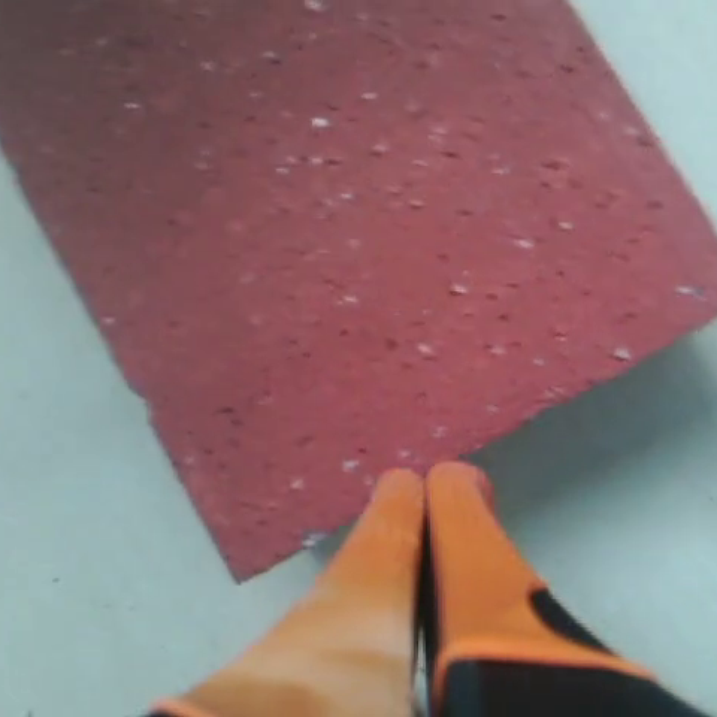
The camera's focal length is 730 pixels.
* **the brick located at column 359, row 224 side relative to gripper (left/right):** Left.
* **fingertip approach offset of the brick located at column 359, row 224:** 4.6 centimetres.
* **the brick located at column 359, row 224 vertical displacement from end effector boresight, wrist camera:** Up 3.9 centimetres.
